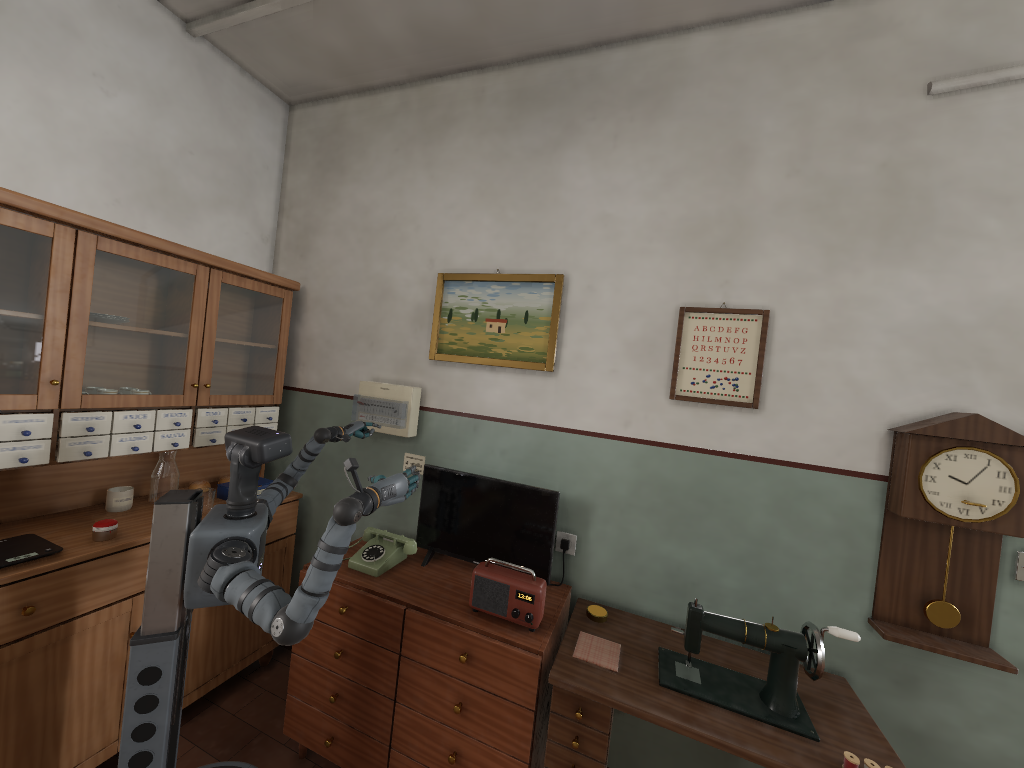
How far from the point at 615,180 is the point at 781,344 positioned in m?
0.911

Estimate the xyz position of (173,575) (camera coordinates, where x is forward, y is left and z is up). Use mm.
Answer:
(1022, 897, -507)

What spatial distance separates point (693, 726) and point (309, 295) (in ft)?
7.970

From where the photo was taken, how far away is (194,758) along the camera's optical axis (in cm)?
152.5

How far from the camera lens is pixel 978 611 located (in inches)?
46.28

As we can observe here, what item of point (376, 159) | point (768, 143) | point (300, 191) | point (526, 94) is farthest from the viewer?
point (300, 191)

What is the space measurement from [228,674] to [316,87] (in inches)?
116.73

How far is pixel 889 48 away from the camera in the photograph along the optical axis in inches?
51.14

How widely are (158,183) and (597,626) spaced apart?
262.6 cm

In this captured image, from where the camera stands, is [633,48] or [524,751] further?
[633,48]

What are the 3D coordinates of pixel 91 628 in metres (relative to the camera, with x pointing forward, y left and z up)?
(1.308, 1.427, -0.830)

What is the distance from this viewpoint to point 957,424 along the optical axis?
113.8 centimetres

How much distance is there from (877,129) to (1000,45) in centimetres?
36.3

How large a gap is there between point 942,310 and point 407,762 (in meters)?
2.324

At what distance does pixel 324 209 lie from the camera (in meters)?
2.144

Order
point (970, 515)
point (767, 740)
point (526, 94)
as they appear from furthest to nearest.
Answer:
point (526, 94)
point (970, 515)
point (767, 740)

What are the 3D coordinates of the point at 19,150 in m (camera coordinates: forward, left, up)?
(1.357, 1.733, 0.822)

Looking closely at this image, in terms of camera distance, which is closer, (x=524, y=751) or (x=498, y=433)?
(x=524, y=751)

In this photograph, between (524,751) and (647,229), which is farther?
(647,229)

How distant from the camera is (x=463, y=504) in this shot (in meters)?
1.645

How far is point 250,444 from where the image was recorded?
1.081 meters

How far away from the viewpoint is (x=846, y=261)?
132.3 centimetres

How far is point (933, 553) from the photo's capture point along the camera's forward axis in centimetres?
121.5
